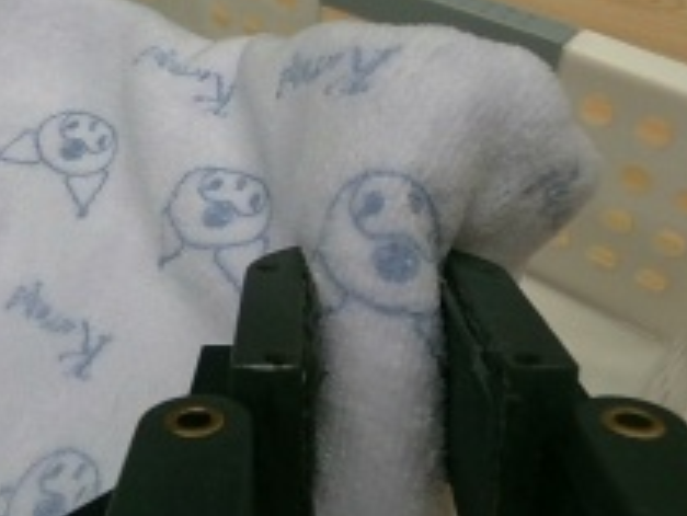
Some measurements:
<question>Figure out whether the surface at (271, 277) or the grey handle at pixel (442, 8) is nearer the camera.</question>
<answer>the surface at (271, 277)</answer>
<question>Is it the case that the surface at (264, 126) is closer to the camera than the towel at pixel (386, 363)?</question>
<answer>nope</answer>
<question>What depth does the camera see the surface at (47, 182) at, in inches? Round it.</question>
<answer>6 in</answer>
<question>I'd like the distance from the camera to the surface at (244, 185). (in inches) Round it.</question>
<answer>5 in</answer>
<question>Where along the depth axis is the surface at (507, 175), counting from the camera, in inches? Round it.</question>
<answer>4 in</answer>
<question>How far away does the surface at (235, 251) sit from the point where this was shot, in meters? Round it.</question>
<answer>0.12 m</answer>
